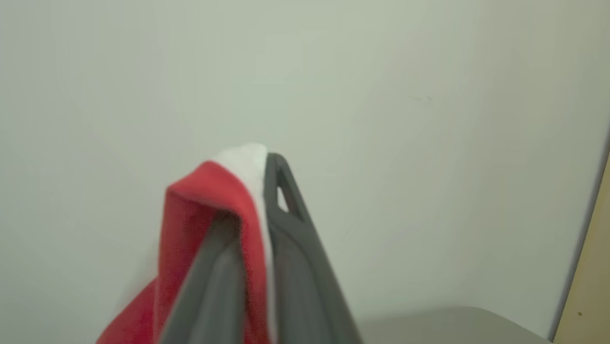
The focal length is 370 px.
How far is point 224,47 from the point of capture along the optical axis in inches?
18.92

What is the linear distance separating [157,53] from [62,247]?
31.0cm

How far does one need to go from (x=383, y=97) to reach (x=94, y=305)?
0.55m

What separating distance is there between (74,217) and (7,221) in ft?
0.28

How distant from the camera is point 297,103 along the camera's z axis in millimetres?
531

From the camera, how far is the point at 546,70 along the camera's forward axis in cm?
68.8

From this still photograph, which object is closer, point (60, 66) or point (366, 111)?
point (60, 66)

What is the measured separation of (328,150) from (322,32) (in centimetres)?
17.0

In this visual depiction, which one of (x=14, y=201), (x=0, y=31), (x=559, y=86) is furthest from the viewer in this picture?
(x=559, y=86)

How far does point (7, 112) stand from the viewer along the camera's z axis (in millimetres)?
402

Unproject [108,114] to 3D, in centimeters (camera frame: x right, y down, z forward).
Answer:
(-26.7, -7.8, 46.4)

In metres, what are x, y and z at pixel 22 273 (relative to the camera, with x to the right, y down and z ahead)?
(-0.398, 0.147, 0.466)

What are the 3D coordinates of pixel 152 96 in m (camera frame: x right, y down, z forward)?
(-0.208, -0.103, 0.475)

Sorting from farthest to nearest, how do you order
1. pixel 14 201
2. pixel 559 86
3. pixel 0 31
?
pixel 559 86 → pixel 14 201 → pixel 0 31

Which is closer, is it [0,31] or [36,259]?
[0,31]

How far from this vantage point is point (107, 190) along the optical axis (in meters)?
0.49

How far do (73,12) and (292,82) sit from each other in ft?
0.99

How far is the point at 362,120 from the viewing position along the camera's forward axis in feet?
1.90

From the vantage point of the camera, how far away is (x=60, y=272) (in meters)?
0.50

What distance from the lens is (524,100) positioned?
0.69 meters

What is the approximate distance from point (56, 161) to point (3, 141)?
0.07 m

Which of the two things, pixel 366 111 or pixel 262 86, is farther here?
pixel 366 111

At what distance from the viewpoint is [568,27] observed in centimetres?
67.9
